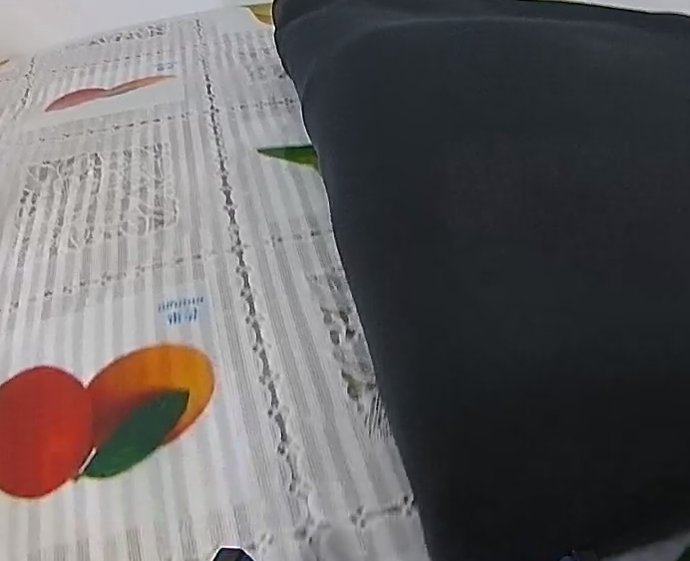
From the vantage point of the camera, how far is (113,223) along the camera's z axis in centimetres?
24.3

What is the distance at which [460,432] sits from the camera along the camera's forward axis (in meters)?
0.142

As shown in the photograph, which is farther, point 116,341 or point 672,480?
point 116,341

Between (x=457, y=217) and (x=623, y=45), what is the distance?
17.6 cm

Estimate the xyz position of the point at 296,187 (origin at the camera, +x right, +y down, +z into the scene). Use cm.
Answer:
(-2.1, -4.0, 25.8)

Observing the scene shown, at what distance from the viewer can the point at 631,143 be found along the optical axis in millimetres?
216

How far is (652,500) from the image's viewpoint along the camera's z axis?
128mm

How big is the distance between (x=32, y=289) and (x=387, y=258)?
0.139 meters

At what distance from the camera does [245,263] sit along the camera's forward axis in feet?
0.731

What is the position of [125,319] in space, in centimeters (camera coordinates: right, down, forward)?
(-7.7, 1.1, 20.3)

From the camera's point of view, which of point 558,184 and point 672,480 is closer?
point 672,480

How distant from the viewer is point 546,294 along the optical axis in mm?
168

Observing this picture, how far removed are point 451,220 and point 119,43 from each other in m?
0.317

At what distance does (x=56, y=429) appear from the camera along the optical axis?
0.170m

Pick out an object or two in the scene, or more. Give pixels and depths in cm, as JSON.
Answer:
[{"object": "fruit-print counter", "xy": [37, 269], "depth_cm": 22.5}]

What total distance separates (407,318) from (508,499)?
0.058m

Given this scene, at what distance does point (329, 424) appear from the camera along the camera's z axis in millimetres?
171

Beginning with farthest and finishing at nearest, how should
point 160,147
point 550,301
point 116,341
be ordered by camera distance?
point 160,147 → point 116,341 → point 550,301
